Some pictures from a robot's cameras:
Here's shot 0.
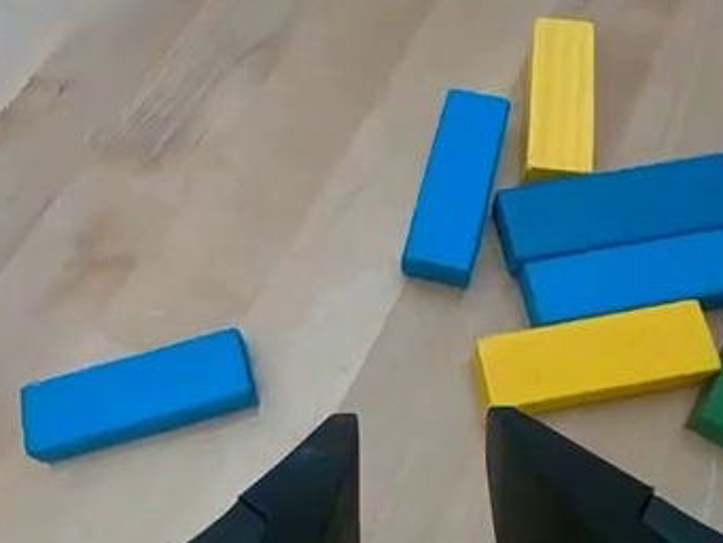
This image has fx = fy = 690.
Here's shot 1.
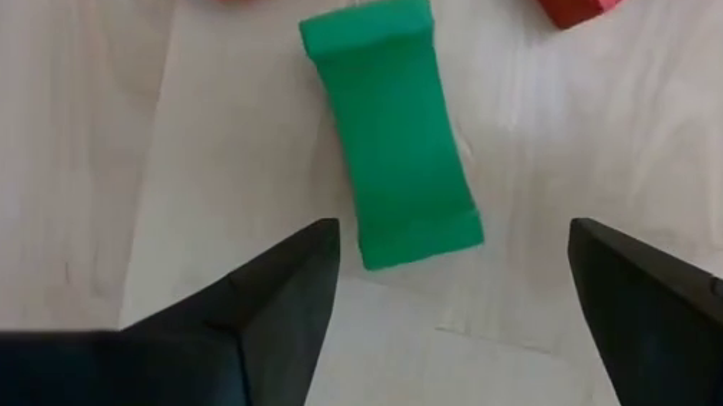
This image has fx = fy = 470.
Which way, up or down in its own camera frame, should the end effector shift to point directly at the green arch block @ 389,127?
Up

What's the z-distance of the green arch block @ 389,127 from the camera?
0.115 m

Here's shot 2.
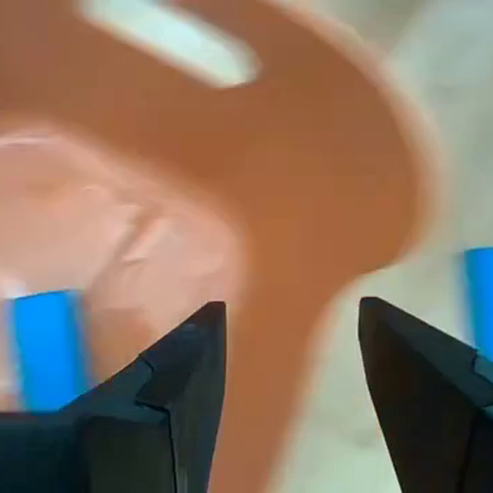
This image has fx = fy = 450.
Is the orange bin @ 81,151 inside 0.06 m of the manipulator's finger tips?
No

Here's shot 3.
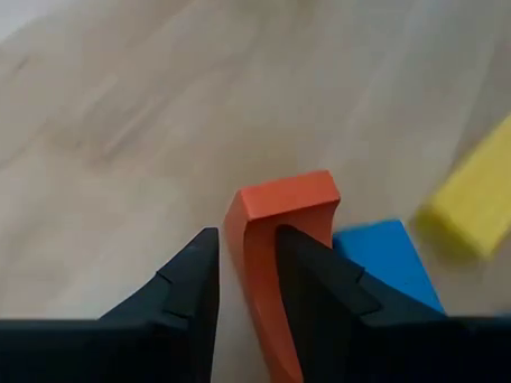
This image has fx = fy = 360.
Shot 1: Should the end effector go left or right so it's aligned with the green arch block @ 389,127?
Left

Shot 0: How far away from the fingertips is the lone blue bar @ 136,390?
0.138 m

